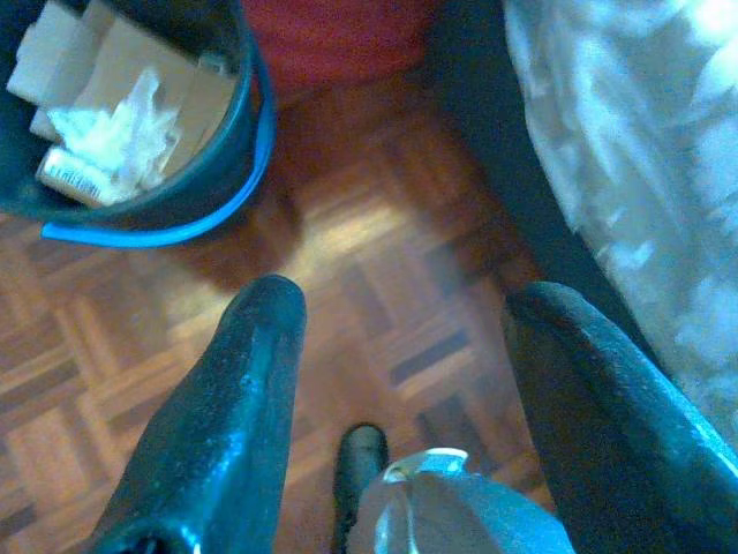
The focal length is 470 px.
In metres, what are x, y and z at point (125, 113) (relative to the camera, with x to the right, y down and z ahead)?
(-0.287, -0.189, 0.521)

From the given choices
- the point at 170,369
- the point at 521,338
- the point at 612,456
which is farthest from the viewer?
the point at 170,369

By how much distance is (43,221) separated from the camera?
36.3 cm

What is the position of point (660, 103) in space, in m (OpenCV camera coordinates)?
(0.226, -0.140, 0.364)

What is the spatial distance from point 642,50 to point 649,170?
4.02 inches

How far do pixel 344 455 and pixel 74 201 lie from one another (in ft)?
1.453

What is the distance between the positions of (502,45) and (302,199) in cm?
33.6

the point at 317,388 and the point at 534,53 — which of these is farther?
the point at 317,388

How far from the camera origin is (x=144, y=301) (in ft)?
2.133

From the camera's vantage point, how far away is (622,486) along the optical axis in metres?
0.061

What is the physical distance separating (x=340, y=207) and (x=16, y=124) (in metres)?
0.389

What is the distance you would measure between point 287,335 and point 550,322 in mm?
47

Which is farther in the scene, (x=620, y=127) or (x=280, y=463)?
(x=620, y=127)

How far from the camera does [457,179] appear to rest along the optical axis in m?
0.697

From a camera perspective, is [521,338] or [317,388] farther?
[317,388]

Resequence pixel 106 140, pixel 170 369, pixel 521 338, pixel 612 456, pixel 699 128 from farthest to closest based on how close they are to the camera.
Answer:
pixel 170 369 → pixel 106 140 → pixel 699 128 → pixel 521 338 → pixel 612 456

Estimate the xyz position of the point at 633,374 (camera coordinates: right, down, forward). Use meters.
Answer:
(0.036, 0.014, 0.065)

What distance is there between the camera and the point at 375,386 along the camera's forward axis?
2.157ft

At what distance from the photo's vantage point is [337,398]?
652 millimetres

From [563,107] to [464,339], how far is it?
0.343 m

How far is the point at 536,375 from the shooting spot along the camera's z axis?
0.291ft

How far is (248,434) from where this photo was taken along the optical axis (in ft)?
0.192

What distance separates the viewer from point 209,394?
6.1 centimetres
